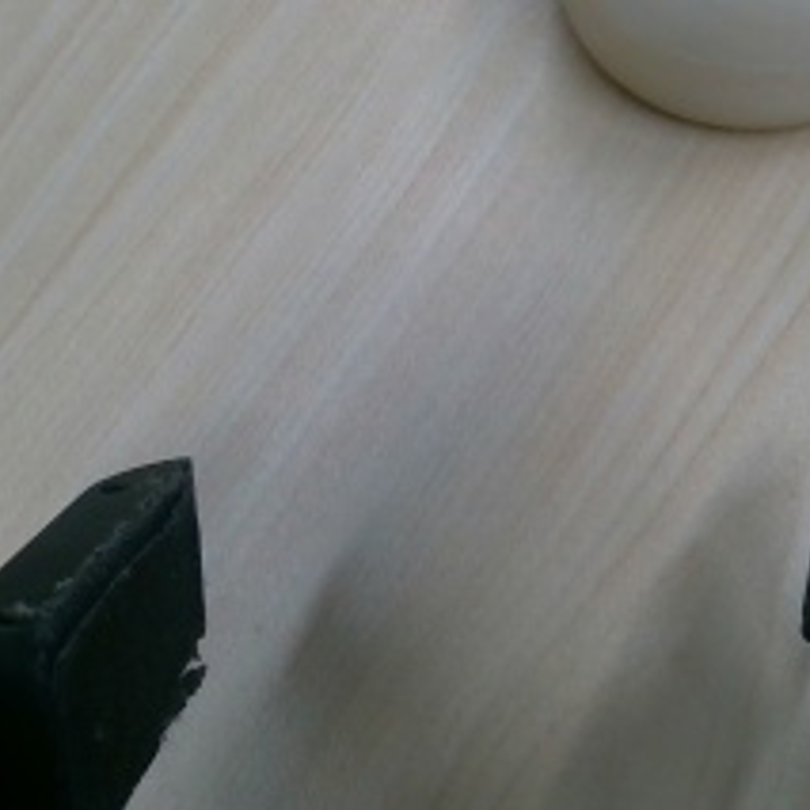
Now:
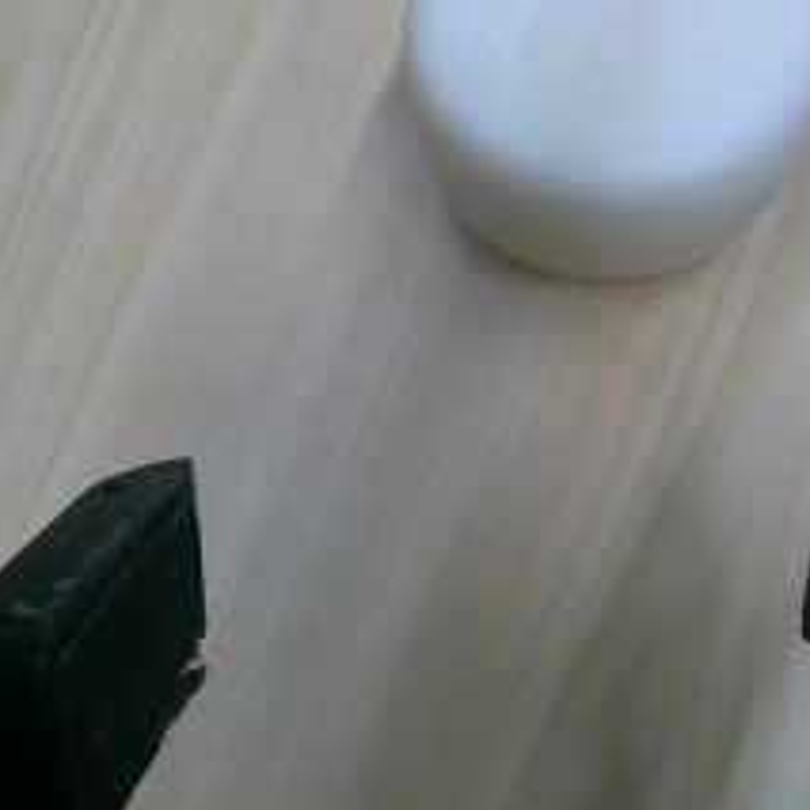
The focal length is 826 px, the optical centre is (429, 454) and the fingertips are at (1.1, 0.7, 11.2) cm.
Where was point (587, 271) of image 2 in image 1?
[707, 113]
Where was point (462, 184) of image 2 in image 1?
out of view
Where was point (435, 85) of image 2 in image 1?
out of view
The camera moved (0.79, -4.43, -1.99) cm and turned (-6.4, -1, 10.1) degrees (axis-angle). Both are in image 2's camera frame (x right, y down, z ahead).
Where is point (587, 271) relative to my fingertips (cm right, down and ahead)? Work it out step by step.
Same point in image 1: (707, 113)
Lens distortion: small
Without the rotation = (707, 113) rotated by (6.4, 1, -10.1) degrees = (663, -51)
Parallax in y = -51 - 271 = -322 px
Pixels from centre = -51 - 454 = -505 px
Depth = (focal length · move down - pixels from centre · move ahead) / parallax = (826 · (-4.43) - (-505) · (-1.99)) / (-322) = (-3659.18 - 1004.95) / (-322) = -4664.13 / (-322) = 14.5 cm
Right of the camera = (x - centre x) · depth / focal length = (587 - 429) · 14.5 / 826 = 2.8 cm
Down from the camera = (y - centre y) · depth / focal length = (271 - 454) · 14.5 / 826 = -3.2 cm
Offset = (right, down, depth) - fingertips = (2.8, -3.2, 14.5) - (1.1, 0.7, 11.2) = (1.7, -3.9, 3.3) cm
Between the fingers? no
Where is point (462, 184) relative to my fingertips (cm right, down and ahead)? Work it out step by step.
Same point in image 1: out of view, so can't triangulate
Depth ≈ 12.5 cm
Right of the camera = (x - centre x) · depth / focal length = (462 - 429) · 12.5 / 826 = 0.5 cm
Down from the camera = (y - centre y) · depth / focal length = (184 - 454) · 12.5 / 826 = -4.1 cm
Offset = (right, down, depth) - fingertips = (0.5, -4.1, 12.5) - (1.1, 0.7, 11.2) = (-0.6, -4.8, 1.3) cm
Between the fingers? no
